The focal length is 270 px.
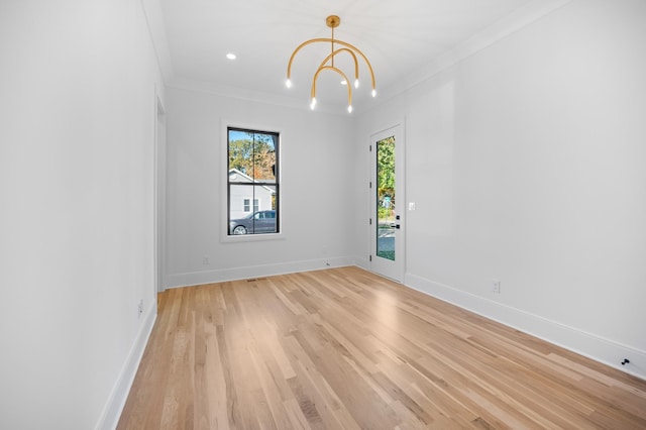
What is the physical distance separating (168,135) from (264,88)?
64.9 inches

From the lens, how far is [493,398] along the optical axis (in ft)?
5.67

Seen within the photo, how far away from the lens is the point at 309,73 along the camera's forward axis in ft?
12.7

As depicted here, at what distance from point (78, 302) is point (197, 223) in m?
3.16

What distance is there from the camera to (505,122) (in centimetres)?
280

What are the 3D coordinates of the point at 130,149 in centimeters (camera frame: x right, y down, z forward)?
(-142, -48, 200)

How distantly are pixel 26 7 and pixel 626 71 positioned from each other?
3.44m

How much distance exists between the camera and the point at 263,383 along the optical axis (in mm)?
1870

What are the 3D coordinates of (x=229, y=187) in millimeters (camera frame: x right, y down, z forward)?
(-1540, -458, 4465)

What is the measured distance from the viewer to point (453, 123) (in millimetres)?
3346

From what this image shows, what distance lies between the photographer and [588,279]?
2.24 metres

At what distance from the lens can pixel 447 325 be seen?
276cm

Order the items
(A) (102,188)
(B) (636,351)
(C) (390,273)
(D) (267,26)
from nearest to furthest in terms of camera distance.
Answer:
1. (A) (102,188)
2. (B) (636,351)
3. (D) (267,26)
4. (C) (390,273)

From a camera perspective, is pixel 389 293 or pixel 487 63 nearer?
pixel 487 63

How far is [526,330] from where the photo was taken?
2.62m

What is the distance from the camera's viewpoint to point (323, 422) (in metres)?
1.53

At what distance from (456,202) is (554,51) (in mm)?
1646

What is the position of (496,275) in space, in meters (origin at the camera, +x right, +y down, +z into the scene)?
(1.86, 0.64, 2.90)

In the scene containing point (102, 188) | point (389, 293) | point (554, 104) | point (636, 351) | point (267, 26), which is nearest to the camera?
point (102, 188)

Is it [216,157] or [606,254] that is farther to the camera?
[216,157]

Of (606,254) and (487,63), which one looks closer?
(606,254)

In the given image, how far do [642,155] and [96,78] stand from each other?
3.52 meters

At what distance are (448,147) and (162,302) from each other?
4110 mm
